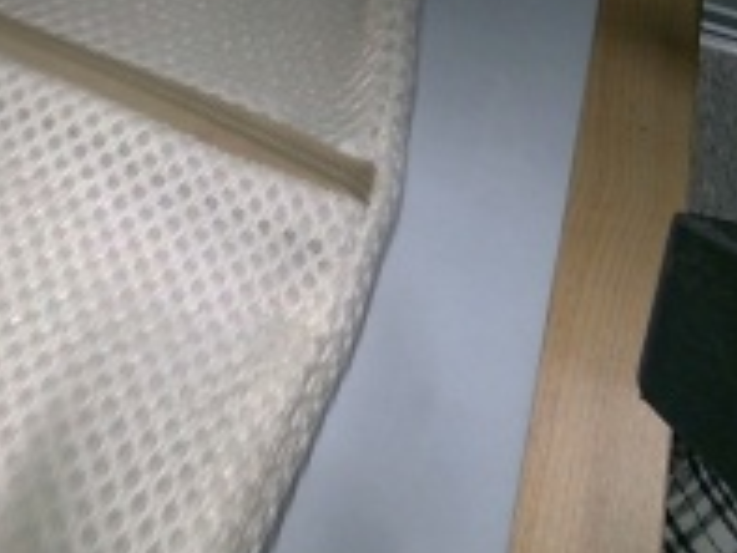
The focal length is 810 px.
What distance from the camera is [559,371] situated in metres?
0.159

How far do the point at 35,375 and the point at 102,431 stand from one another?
0.57 inches

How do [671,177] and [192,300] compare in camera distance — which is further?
[671,177]

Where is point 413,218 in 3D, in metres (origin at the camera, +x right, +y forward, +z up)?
(0.008, 0.164, 0.011)

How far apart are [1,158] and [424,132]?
8.6cm

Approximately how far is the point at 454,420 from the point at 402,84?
0.070 m

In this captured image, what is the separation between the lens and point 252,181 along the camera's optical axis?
0.150 meters

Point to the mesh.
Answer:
(16, 140)

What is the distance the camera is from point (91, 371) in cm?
12.7

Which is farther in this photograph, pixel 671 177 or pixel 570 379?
pixel 671 177

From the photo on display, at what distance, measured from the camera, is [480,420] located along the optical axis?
147mm

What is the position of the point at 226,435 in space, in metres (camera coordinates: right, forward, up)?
(-0.023, 0.128, -0.025)

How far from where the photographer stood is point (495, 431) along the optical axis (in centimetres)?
14.6

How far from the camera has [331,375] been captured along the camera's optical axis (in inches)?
5.50

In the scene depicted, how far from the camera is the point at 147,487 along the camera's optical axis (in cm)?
12.0

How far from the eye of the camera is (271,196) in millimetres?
149

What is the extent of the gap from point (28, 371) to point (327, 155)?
68mm

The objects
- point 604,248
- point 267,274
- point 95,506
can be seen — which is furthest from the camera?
point 604,248
